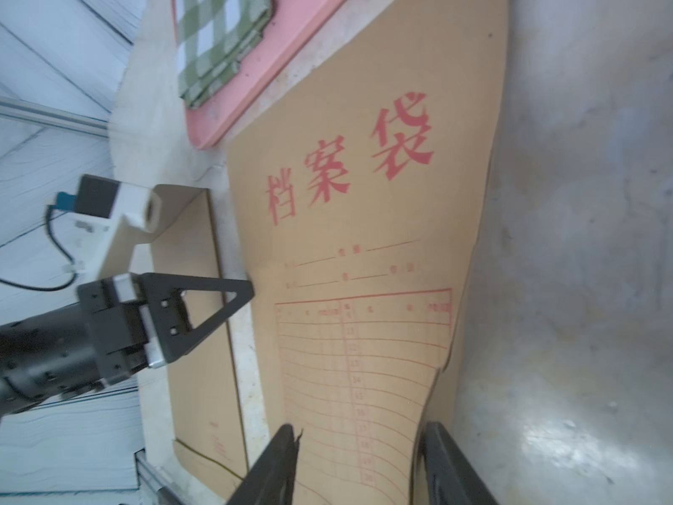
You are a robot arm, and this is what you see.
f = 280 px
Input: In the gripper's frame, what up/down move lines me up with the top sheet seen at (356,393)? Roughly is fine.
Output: The gripper should go 6cm down.
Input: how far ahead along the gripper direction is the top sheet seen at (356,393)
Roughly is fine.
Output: 6cm from the fingertips.
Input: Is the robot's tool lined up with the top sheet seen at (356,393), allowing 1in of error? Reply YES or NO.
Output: NO
